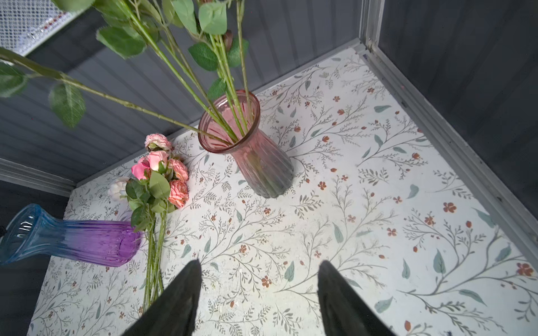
1. Suppose someone mistakenly exchanged the positions of the pink rose at (178, 197) and the pink vase at (264, 163). Would the pink rose at (178, 197) end up on the left or right of the pink vase at (264, 163) from this camera's view?
A: left
B: right
B
2. From the camera's view, can you rule out the pink rose at (178, 197) being to the left of the pink vase at (264, 163)?
A: no
B: yes
A
